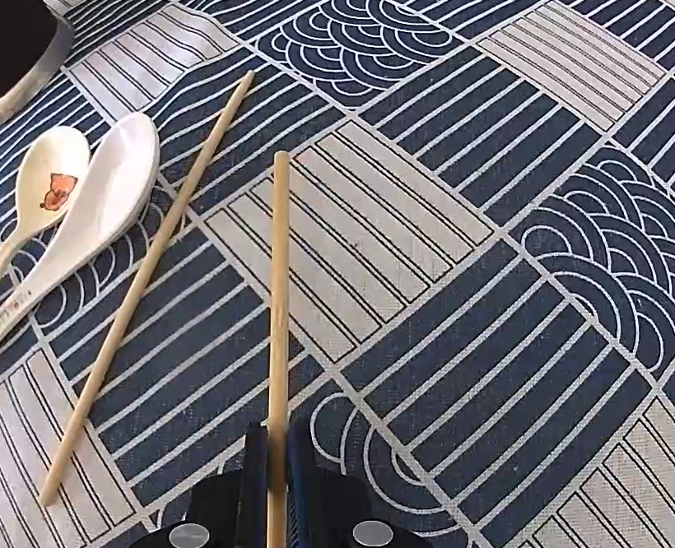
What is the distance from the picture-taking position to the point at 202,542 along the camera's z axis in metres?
0.073

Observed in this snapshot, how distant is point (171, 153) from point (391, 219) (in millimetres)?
94

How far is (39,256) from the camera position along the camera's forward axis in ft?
0.595

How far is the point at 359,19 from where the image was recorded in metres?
0.227

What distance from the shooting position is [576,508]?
0.412 ft

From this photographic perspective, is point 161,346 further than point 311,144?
No

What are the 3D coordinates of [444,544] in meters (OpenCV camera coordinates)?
(0.032, 0.074, 0.125)

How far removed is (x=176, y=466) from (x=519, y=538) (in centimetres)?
10.5

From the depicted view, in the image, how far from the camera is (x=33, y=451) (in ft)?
0.472

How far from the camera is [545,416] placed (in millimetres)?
139

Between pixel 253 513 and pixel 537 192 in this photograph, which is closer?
pixel 253 513

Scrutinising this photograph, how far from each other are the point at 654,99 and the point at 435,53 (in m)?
0.106

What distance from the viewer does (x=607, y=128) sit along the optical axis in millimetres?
186

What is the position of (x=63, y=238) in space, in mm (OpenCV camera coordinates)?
(-103, -15, 172)

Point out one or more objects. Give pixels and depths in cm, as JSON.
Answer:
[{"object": "white spoon", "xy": [112, 201], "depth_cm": 16.8}, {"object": "pig-print spoon", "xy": [38, 209], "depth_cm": 18.7}, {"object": "loose chopstick", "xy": [146, 276], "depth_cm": 16.9}]

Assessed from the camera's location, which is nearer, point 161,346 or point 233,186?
point 161,346

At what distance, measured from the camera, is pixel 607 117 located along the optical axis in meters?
0.189

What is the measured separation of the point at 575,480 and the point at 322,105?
16.6cm
